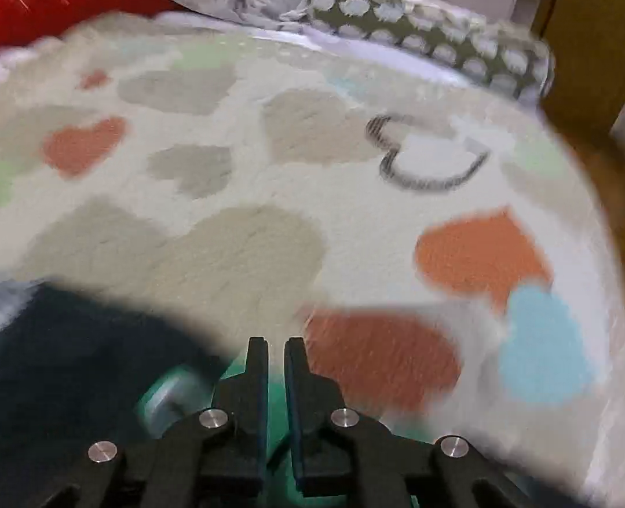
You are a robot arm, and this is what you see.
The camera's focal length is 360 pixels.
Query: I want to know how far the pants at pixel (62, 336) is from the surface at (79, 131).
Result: approx. 23cm
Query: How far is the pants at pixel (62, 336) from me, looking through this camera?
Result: approx. 14cm
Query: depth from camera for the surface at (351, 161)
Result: approx. 29cm
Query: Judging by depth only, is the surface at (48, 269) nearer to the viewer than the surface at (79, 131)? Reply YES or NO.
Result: YES
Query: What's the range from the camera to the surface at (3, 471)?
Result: approx. 9cm
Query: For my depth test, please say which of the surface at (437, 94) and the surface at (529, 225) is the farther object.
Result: the surface at (437, 94)
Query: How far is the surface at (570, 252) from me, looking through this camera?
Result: approx. 25cm
